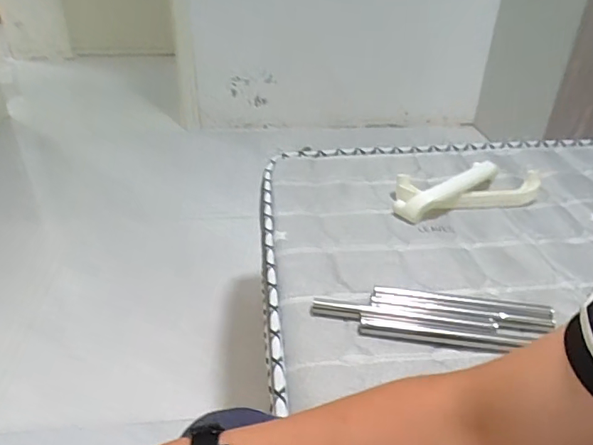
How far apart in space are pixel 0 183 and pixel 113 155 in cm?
44.4

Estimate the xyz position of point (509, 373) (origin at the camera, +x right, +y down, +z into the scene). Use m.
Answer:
(0.137, 0.097, 0.306)

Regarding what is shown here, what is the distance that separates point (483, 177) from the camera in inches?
38.55

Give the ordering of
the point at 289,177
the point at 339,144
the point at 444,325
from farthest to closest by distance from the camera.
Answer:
the point at 339,144 > the point at 289,177 > the point at 444,325

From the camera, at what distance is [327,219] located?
87.6 cm

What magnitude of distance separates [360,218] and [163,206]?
1.028 meters

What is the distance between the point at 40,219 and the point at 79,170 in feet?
0.984

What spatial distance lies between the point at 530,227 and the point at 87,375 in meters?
0.967

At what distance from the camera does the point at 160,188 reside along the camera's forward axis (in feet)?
5.894

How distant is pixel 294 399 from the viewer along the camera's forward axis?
56.4 centimetres

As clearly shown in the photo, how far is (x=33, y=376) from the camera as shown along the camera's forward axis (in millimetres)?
1034

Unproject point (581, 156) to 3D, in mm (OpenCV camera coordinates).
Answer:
(678, -156, 1133)

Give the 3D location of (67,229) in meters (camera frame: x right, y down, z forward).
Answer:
(-0.803, 0.026, 1.667)

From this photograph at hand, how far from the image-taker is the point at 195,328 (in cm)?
115.5

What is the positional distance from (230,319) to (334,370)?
0.622 meters

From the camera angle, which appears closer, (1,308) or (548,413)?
(548,413)

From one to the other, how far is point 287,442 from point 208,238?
131.8 cm

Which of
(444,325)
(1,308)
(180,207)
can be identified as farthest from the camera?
(180,207)

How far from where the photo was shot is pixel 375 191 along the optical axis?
0.986 metres

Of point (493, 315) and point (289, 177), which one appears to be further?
point (289, 177)

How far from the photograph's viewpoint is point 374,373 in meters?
0.594

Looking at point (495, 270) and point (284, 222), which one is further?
point (284, 222)

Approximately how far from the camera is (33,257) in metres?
1.559
